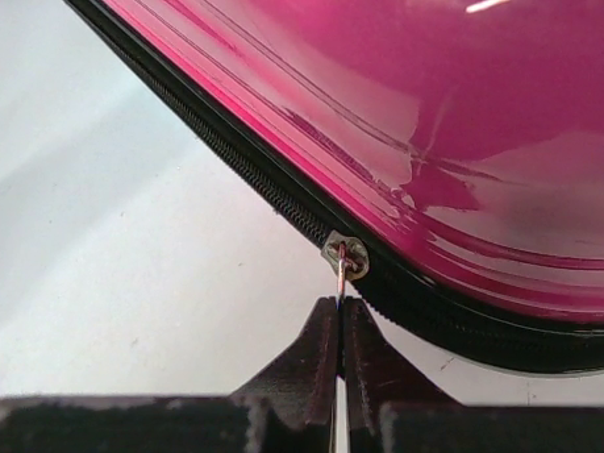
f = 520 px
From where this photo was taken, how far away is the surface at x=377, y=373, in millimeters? roughly 89 millimeters
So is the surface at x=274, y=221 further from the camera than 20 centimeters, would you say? yes
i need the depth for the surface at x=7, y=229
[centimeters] roughly 38.7 centimeters
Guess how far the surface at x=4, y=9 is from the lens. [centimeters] roughly 48.7 centimeters
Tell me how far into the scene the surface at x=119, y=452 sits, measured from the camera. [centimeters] roughly 3.3 centimeters
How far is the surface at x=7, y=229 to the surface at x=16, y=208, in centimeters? roughly 1.6 centimeters
